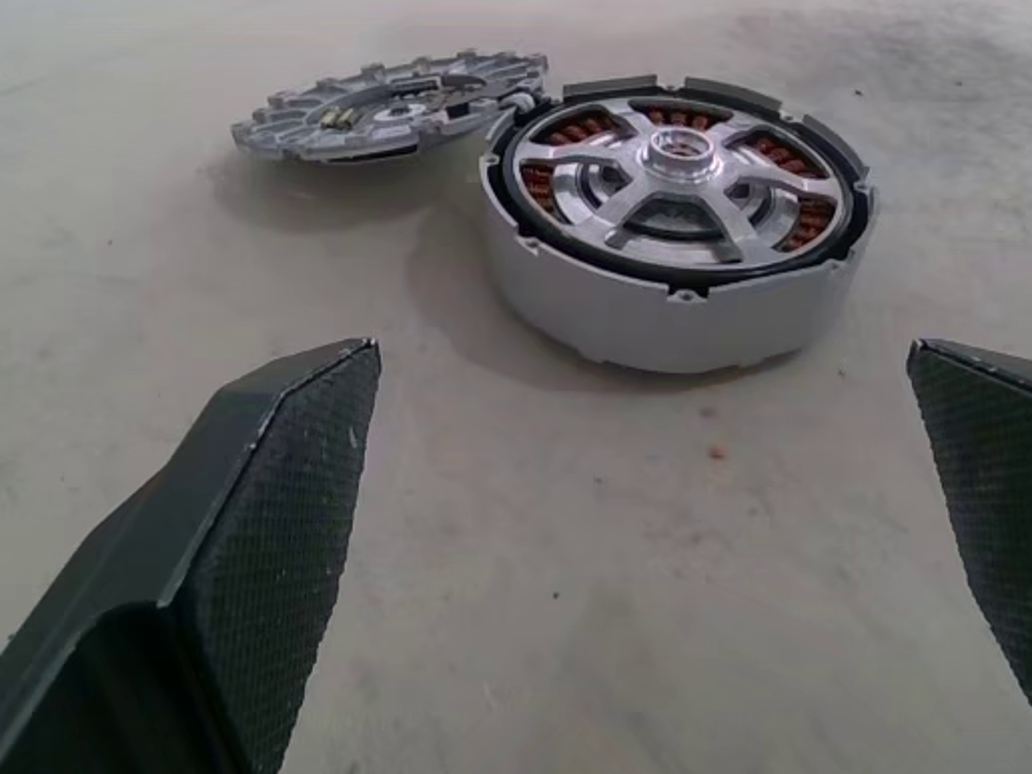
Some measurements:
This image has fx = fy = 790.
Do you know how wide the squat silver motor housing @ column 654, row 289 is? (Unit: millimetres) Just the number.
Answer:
89
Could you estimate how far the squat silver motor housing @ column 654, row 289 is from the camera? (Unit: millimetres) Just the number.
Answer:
158
